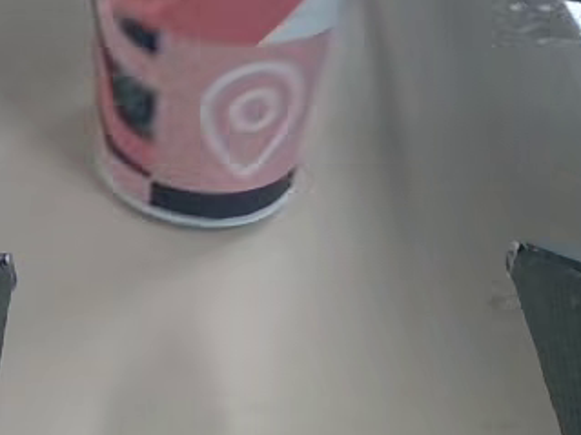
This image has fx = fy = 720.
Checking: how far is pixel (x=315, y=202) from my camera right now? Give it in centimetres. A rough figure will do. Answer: 23cm.
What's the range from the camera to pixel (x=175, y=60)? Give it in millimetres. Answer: 166mm.
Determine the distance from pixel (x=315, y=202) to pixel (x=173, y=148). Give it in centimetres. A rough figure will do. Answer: 6cm.
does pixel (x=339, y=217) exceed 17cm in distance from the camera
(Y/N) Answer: Y.
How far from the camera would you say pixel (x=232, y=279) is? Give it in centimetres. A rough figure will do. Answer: 20cm.
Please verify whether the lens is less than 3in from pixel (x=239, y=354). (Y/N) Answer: N.
